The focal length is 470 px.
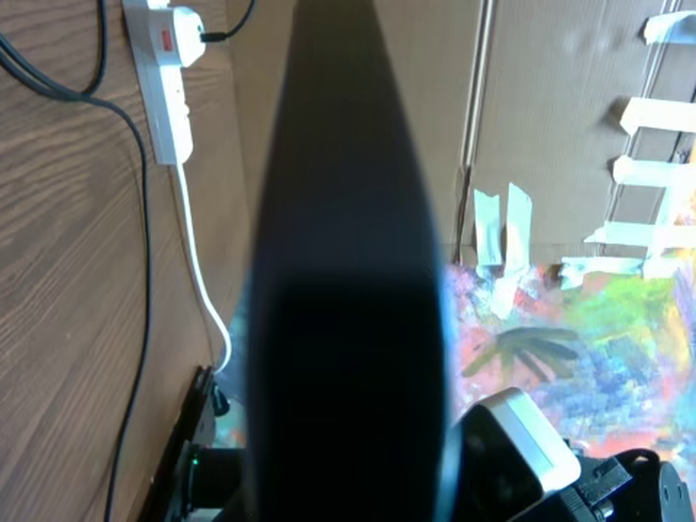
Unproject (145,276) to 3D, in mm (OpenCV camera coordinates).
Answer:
(-204, 15, 472)

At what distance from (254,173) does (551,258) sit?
67.0 cm

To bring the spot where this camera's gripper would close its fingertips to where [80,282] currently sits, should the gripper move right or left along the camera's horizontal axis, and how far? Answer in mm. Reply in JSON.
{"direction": "left", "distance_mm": 203}

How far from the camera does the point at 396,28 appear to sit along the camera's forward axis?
2.694 ft

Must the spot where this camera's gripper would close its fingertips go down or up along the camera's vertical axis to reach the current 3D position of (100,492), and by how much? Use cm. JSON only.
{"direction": "down", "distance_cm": 15.8}

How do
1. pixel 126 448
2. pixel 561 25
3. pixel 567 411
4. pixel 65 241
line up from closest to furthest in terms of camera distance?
pixel 65 241, pixel 126 448, pixel 561 25, pixel 567 411

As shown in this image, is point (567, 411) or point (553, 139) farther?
point (567, 411)

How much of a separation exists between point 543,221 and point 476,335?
32.0 centimetres

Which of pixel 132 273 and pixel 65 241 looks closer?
pixel 65 241

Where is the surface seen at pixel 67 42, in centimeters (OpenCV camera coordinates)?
(-20.3, -15.8, 33.4)

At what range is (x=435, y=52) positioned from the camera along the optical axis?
0.84m

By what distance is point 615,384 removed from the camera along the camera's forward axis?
48.52 inches

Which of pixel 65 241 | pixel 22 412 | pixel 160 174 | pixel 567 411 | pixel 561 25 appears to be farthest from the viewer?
pixel 567 411

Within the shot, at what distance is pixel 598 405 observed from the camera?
127.3 cm

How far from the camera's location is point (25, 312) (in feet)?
0.96

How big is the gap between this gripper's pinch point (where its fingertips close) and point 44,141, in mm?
315

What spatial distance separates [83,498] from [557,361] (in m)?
1.12

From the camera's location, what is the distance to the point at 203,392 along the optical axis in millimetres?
610

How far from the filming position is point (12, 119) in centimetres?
28.0

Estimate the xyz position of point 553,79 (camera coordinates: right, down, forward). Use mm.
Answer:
(379, -336, 870)

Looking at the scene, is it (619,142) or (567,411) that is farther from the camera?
(567,411)

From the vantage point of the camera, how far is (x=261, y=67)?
83.9 cm

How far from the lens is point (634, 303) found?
43.62 inches

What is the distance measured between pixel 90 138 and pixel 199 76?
0.32 meters

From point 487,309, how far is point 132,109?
89.7cm

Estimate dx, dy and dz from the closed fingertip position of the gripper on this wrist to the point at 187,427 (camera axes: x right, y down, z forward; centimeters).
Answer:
(-19.1, 16.6, 46.8)

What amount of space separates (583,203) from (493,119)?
10.81 inches
